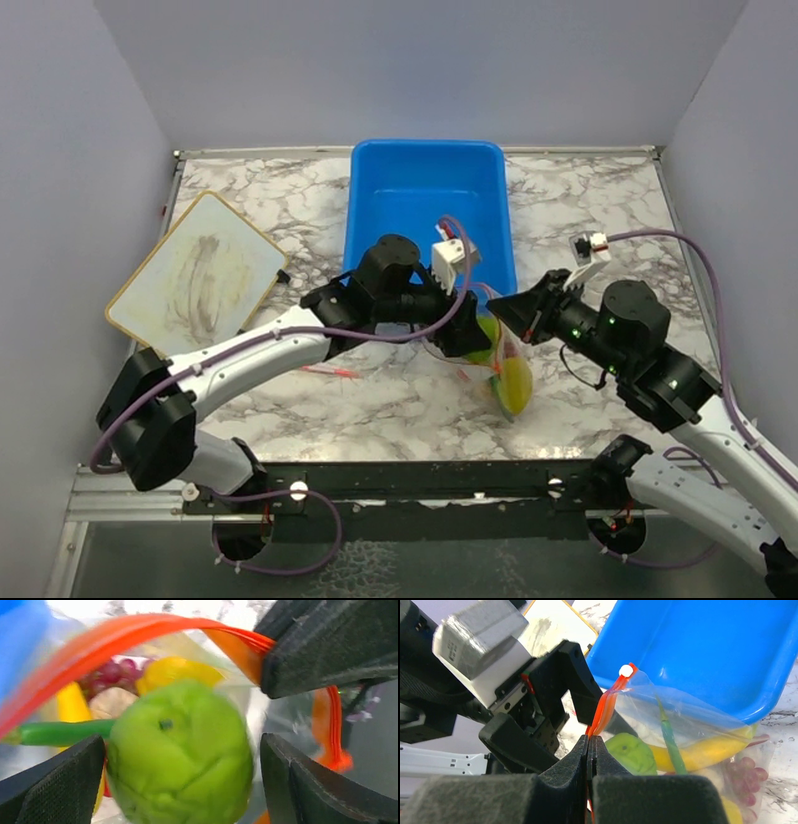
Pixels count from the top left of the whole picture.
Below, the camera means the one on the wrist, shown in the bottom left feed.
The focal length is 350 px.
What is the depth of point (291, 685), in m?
0.086
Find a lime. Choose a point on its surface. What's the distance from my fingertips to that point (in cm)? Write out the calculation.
Where the fingertips would meet: at (181, 741), depth ≈ 14.9 cm
Lime: at (180, 762), depth ≈ 12.2 cm
Forward = object depth - fingertip depth = 12.2 - 14.9 = -2.7 cm
Right of the fingertips ≈ 0.1 cm
Down from the fingertips ≈ 0.4 cm
Straight-line distance = √(forward² + right² + down²) = √((-2.7)² + 0.1² + 0.4²) = 2.7 cm
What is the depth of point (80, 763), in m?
0.116
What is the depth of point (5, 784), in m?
0.089
